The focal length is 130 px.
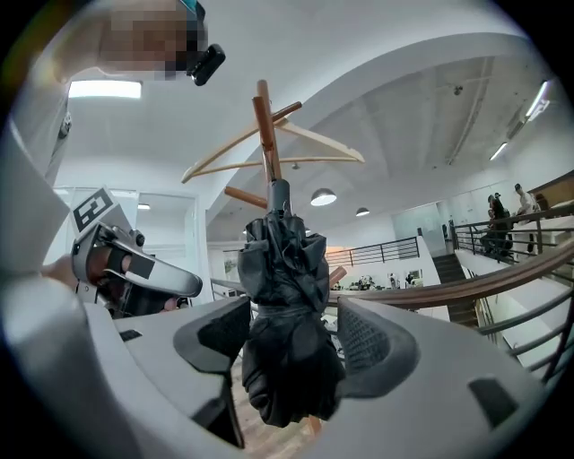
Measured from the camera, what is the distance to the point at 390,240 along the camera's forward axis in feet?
16.318

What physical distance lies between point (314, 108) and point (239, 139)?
0.991 m

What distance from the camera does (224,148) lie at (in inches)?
9.91

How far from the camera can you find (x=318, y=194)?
2636 mm

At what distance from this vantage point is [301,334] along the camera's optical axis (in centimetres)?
8.2

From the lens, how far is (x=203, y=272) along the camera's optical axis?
1700mm

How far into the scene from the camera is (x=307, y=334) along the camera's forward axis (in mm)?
83

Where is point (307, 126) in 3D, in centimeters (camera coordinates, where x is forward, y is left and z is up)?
(98.5, -14.9, 89.7)

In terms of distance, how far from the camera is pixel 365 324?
0.061 meters

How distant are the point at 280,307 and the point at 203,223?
2.242 meters

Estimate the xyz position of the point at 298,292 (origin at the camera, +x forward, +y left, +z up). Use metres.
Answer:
(0.094, -0.006, -0.045)

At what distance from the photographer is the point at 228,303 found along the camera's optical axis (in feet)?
0.277

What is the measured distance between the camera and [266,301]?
0.309ft

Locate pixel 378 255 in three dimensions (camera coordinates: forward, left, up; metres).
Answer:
(5.477, -4.001, -1.057)
